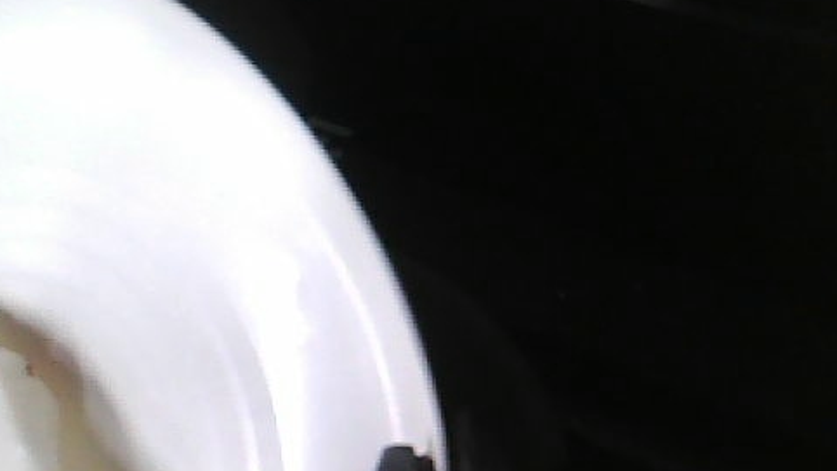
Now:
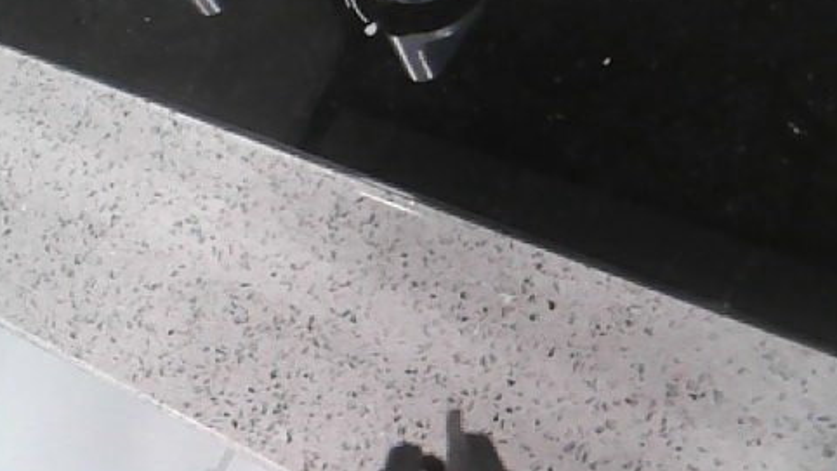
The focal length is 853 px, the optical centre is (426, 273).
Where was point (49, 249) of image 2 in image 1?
out of view
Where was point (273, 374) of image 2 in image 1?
out of view
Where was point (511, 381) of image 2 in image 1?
out of view
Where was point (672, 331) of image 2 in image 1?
out of view
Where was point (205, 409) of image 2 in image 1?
out of view
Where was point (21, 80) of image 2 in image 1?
out of view
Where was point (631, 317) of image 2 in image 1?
out of view
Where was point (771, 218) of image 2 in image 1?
out of view
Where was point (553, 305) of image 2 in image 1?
out of view
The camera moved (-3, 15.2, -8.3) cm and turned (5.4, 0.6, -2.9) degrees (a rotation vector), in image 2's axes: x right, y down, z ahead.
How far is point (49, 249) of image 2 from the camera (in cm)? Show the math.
In image 1: out of view, so can't triangulate
Depth by eye ~ 27.7 cm
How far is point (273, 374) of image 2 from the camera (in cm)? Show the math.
In image 1: out of view, so can't triangulate
Depth by eye ~ 24.3 cm
